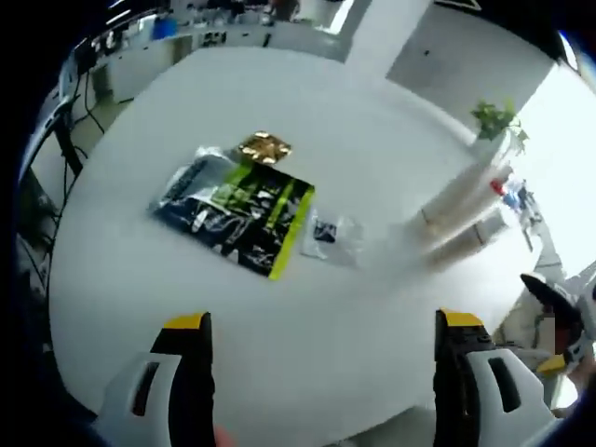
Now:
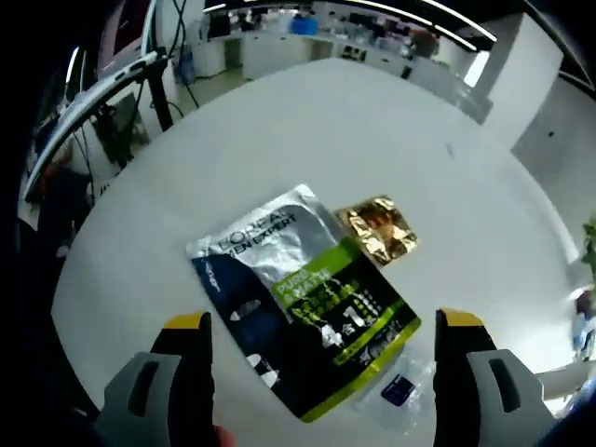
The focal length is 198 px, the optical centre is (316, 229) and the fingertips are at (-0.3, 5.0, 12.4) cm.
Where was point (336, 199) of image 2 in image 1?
[229, 142]
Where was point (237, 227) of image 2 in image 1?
[173, 181]
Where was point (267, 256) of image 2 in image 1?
[199, 187]
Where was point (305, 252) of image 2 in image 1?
[220, 176]
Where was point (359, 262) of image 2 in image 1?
[256, 168]
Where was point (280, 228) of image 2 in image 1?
[200, 170]
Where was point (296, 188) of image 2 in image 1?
[200, 147]
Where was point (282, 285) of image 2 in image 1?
[215, 196]
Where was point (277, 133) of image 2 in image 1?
[174, 122]
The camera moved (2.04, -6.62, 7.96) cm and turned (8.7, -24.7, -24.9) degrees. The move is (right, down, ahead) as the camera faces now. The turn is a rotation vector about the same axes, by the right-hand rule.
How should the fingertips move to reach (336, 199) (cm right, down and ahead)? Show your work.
In image 1: (229, 142)
Lens distortion: too large to triangulate
Depth by eye ≈ 18.3 cm
Right of the camera = (x - centre x) · depth / focal length = (336 - 316) · 18.3 / 198 = 1.8 cm
Down from the camera = (y - centre y) · depth / focal length = (199 - 229) · 18.3 / 198 = -2.8 cm
Offset = (right, down, depth) - fingertips = (1.8, -2.8, 18.3) - (-0.3, 5.0, 12.4) = (2.1, -7.8, 5.9) cm
Would closing now pinch that exact spot? no
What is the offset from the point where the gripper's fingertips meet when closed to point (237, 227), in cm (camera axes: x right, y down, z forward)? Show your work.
In image 1: (173, 181)
Lens distortion: too large to triangulate
Depth by eye ≈ 15.2 cm
Right of the camera ≈ -6.4 cm
Down from the camera ≈ -0.1 cm
Offset = (right, down, depth) - fingertips = (-6.4, -0.1, 15.2) - (-0.3, 5.0, 12.4) = (-6.1, -5.1, 2.8) cm
Would closing now pinch that exact spot? no
